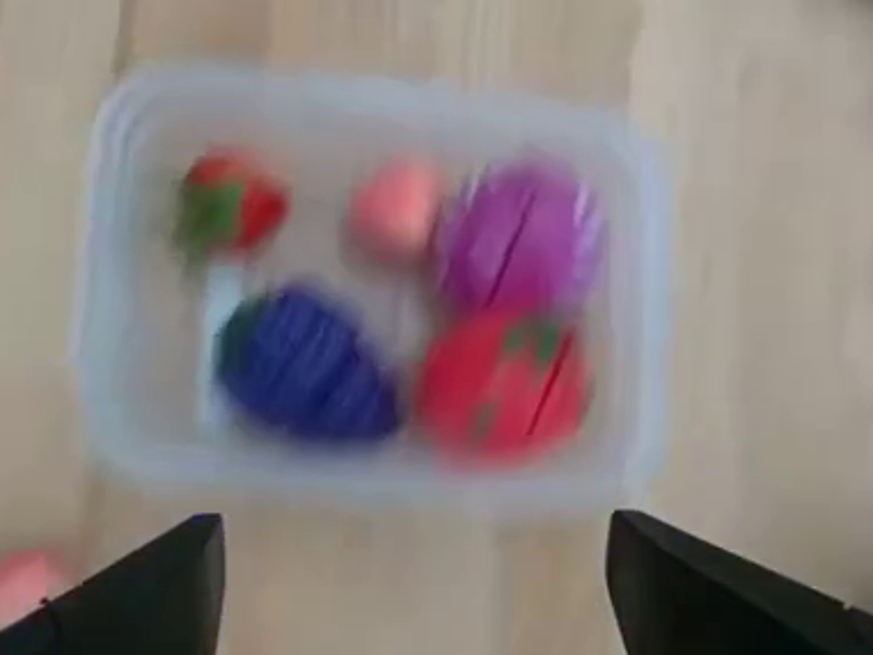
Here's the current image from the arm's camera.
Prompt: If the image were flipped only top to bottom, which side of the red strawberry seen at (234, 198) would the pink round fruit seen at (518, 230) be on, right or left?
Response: right

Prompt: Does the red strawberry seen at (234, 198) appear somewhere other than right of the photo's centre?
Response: yes

